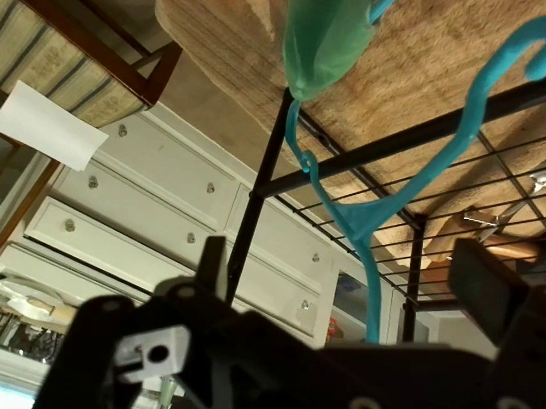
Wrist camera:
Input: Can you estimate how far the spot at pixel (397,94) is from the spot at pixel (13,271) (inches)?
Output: Straight-line distance, the spot at pixel (13,271) to the spot at pixel (397,94): 52.1 in.
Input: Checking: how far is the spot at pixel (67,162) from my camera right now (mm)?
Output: Along the camera's viewing axis, the spot at pixel (67,162) is 1337 mm out.
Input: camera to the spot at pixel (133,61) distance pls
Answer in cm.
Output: From where the picture was taken, the spot at pixel (133,61) is about 144.4 cm away.
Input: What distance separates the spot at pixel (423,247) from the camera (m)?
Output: The estimated depth of the spot at pixel (423,247) from the camera is 0.640 m.
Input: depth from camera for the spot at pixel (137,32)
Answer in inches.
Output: Seen from the camera, the spot at pixel (137,32) lies at a depth of 56.3 in.
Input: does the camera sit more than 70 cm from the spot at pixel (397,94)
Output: no
